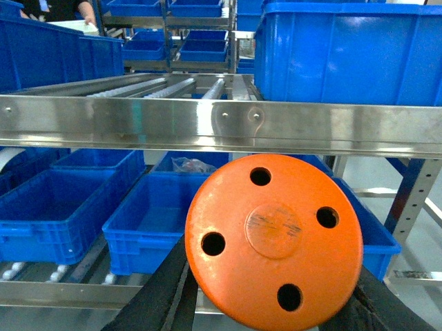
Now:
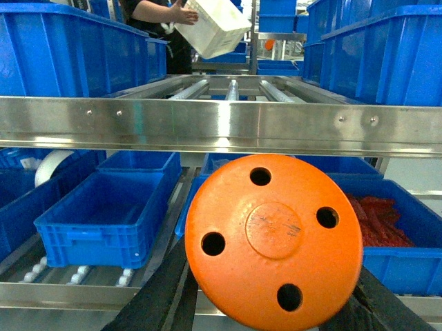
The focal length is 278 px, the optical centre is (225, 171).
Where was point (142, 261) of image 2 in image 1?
[77, 257]
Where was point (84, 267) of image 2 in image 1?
[19, 264]
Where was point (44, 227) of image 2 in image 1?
out of view
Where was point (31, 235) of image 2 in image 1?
out of view
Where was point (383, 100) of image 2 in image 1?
[271, 97]
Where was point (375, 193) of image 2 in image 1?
hidden
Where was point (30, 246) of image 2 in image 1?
out of view
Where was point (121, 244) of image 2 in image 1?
[53, 240]
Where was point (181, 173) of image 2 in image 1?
[145, 171]
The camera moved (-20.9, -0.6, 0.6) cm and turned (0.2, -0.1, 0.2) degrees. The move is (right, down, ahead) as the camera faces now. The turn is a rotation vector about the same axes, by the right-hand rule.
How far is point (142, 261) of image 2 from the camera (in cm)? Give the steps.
In image 1: (77, 257)
Lens distortion: small
Without the rotation = (77, 257) rotated by (-0.2, 0.1, -0.2) degrees = (78, 258)
Shift in x = 78 − 142 = -64 px
Pixels from centre = 78 − 225 = -147 px
Depth = (focal length × move right − pixels from centre × move ahead) ÷ shift = (278 × (-20.9) − (-147) × 0.6) ÷ (-64) = (-5810.2 − (-88.2)) ÷ (-64) = -5722 ÷ (-64) = 89.4 cm
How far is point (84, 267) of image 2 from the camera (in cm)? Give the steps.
In image 1: (19, 264)
Lens distortion: small
Without the rotation = (19, 264) rotated by (-0.2, 0.1, -0.2) degrees = (20, 266)
Shift in x = 20 − 84 = -64 px
Pixels from centre = 20 − 225 = -205 px
Depth = (focal length × move right − pixels from centre × move ahead) ÷ shift = (278 × (-20.9) − (-205) × 0.6) ÷ (-64) = (-5810.2 − (-123)) ÷ (-64) = -5687.2 ÷ (-64) = 88.9 cm
